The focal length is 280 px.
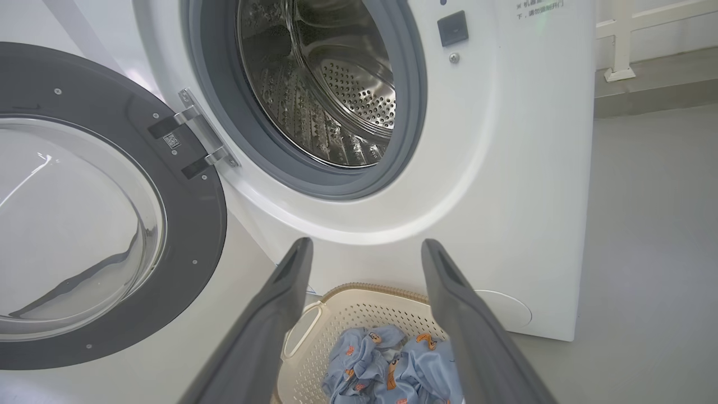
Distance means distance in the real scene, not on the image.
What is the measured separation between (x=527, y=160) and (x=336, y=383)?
1.283 ft

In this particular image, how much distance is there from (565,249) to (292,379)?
16.53 inches

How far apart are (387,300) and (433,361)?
136 mm

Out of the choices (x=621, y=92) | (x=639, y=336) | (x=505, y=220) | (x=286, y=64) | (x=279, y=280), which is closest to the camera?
(x=279, y=280)

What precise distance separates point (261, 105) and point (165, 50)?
148 mm

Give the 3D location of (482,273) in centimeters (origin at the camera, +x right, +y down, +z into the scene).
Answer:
(16.8, 9.5, 37.4)

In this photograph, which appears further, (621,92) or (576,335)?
(621,92)

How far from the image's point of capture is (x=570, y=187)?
0.248 meters

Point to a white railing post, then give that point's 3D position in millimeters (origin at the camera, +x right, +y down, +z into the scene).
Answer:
(620, 40), at (702, -439, 703)

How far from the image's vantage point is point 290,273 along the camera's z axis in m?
0.089

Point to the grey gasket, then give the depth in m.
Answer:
(410, 140), 0.310 m

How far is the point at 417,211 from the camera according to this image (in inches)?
14.88

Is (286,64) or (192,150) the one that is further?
(286,64)

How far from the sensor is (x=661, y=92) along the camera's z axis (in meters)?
0.681

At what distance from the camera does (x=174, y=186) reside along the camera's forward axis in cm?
41.6

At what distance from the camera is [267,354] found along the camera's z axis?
0.224 ft

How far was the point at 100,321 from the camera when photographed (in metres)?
0.424

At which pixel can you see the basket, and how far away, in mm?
(359,317), 522 mm

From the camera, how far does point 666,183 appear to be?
0.556 meters

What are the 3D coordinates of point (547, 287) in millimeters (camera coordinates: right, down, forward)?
(235, 104, 339)
